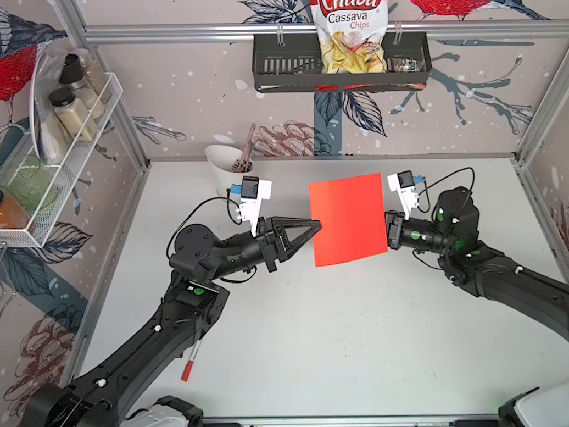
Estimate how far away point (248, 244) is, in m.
0.63
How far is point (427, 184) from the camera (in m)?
0.75
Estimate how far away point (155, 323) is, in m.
0.54
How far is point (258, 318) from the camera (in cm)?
91.4
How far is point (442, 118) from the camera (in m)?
1.21
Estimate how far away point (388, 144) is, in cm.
125.4
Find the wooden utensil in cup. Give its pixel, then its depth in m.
(240, 165), 1.109 m
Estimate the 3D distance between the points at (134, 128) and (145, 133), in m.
0.04
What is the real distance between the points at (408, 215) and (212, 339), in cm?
50.6
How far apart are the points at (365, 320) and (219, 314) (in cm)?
39.9
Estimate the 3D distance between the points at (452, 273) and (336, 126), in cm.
66.6
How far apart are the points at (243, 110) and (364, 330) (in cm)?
69.1
